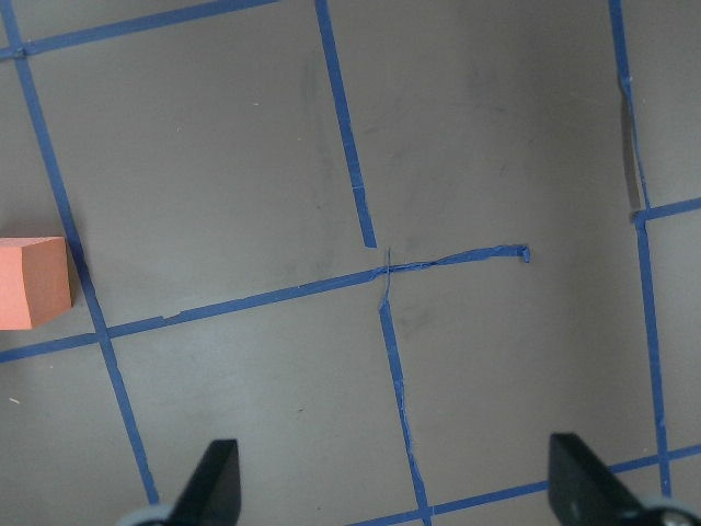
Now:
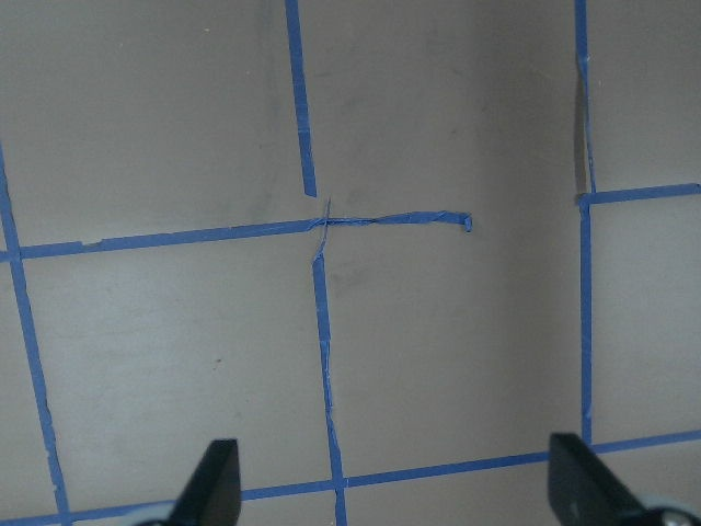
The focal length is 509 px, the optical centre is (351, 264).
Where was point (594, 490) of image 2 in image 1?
on the gripper
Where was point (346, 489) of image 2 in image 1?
[433, 517]
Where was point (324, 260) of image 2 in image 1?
[390, 306]
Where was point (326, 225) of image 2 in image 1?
[389, 273]
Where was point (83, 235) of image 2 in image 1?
[163, 310]
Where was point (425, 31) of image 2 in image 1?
[465, 75]
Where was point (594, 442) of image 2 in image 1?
[670, 448]
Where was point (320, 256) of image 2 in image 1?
[385, 303]
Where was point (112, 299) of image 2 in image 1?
[196, 365]
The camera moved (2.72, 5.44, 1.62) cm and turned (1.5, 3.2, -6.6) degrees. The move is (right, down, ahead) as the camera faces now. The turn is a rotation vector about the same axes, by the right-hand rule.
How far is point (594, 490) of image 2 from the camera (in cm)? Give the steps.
Same point in image 1: it moves with the camera, so can't triangulate
Depth: about 11.7 cm
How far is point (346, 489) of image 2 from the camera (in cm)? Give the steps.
Same point in image 1: (433, 517)
Lens distortion: small
Corrected for the turn = (433, 517) rotated by (-1.5, -3.2, 6.6) degrees = (375, 538)
Parallax in y = 538 - 489 = 49 px
Pixels from centre = 538 - 264 = 274 px
Depth = (focal length * move down - pixels from centre * move ahead) / parallax = (509 * 5.44 - 274 * 1.62) / 49 = (2768.96 - 443.88) / 49 = 2325.08 / 49 = 47.5 cm
